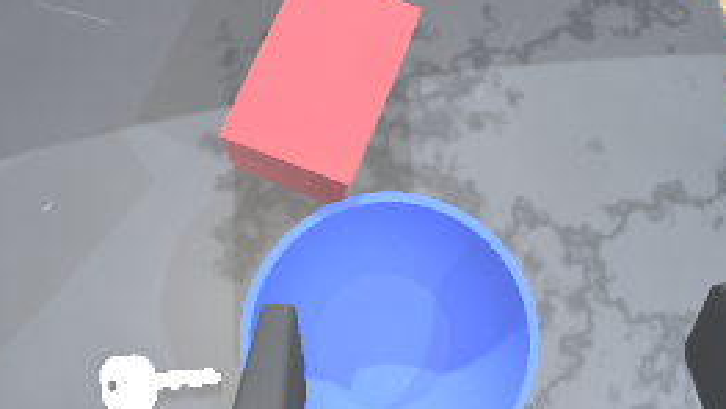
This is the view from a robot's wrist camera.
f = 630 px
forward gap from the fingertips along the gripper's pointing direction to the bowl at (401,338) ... 3.2 in
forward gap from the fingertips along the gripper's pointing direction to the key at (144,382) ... 2.7 in
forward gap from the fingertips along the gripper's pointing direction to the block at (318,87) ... 4.5 in
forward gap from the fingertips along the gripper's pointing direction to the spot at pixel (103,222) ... 4.4 in
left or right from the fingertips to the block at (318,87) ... left
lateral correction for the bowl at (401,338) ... left 0.3 in
